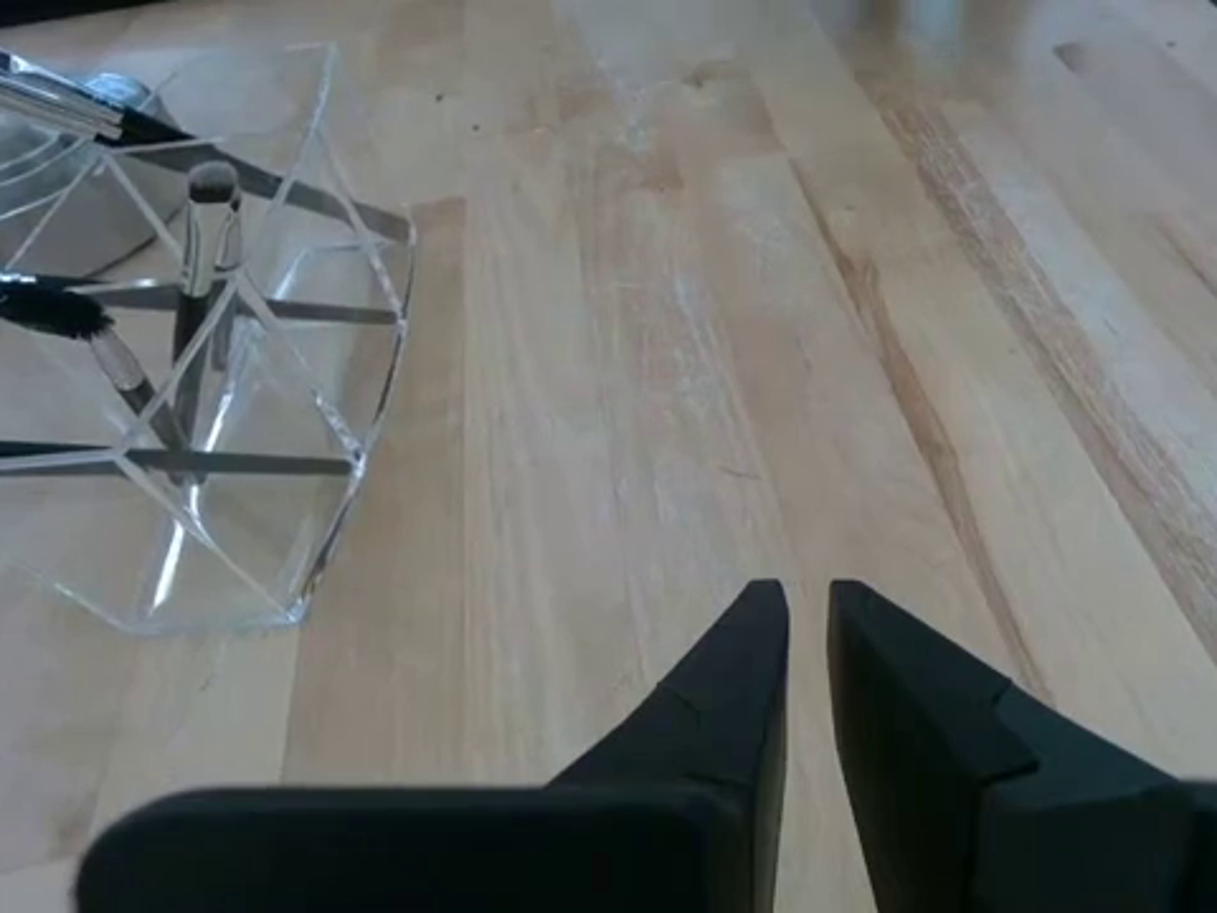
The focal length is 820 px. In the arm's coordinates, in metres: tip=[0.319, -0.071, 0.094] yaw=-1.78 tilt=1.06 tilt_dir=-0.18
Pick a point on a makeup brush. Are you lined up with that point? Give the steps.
Makeup brush: at (57, 313)
Spot straight below the gripper: (796, 838)
Offset right in the picture ≈ -0.118 m
Offset up in the picture ≈ 0.050 m
Picture right, in the arm's axes = (cos(yaw), sin(yaw)) = (cos(-1.78), sin(-1.78)) = (-0.208, -0.978)
Picture up, in the arm's axes = (-sin(yaw), cos(yaw)) = (0.978, -0.208)
Move = offset right × picture right + offset up × picture up = -0.118 × (-0.208, -0.978) + 0.050 × (0.978, -0.208) = (0.073, 0.105) m
New position = tip + move = (0.319, -0.071) + (0.073, 0.105) = (0.392, 0.034) m
Distance to move = √(0.073² + 0.105²) = 0.128 m
Lined up (within 0.02 m)? 0.128 ≥ 0.02, so no
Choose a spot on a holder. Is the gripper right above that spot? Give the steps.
Holder: at (122, 521)
Spot straight below the gripper: (796, 838)
Offset right in the picture ≈ -0.209 m
Offset up in the picture ≈ 0.101 m
Picture right, in the arm's axes = (cos(yaw), sin(yaw)) = (cos(-1.78), sin(-1.78)) = (-0.208, -0.978)
Picture up, in the arm's axes = (-sin(yaw), cos(yaw)) = (0.978, -0.208)
Move = offset right × picture right + offset up × picture up = -0.209 × (-0.208, -0.978) + 0.101 × (0.978, -0.208) = (0.142, 0.183) m
New position = tip + move = (0.319, -0.071) + (0.142, 0.183) = (0.461, 0.112) m
Distance to move = √(0.142² + 0.183²) = 0.232 m
Lined up (within 0.02 m)? 0.232 ≥ 0.02, so no
